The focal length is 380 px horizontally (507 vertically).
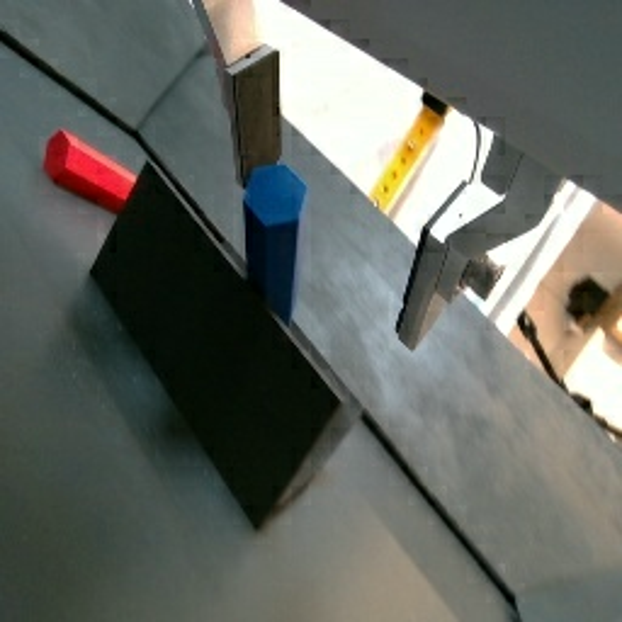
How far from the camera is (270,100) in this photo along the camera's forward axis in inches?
5.75

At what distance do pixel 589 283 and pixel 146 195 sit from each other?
5.442 metres

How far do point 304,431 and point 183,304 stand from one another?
0.065 meters

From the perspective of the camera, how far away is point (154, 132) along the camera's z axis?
0.489 meters

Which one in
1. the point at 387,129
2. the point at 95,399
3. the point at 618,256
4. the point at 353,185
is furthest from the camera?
the point at 618,256

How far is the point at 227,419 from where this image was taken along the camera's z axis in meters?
0.148

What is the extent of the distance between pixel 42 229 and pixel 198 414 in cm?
9.9

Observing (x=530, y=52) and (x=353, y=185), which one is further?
(x=353, y=185)

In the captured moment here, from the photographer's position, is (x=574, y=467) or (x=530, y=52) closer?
(x=530, y=52)

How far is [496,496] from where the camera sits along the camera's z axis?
0.346 meters

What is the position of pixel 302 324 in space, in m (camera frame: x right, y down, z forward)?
(-0.001, 0.008, 0.395)

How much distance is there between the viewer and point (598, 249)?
4.399 meters

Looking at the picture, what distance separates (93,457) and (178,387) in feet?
0.163

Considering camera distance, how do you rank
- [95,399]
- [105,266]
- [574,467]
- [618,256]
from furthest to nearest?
[618,256] > [574,467] > [105,266] > [95,399]

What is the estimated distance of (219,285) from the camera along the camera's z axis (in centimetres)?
15.3

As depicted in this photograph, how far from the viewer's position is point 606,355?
137.21 inches

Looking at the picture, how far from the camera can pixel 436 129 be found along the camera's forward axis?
53.4 cm

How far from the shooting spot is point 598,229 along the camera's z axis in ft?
14.488

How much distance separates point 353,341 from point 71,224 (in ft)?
0.883

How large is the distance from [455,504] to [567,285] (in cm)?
512.3

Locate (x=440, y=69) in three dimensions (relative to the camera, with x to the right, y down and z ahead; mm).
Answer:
(27, -36, 73)

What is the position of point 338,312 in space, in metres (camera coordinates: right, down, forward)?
(0.038, -0.001, 0.410)

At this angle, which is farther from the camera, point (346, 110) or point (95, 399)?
point (346, 110)
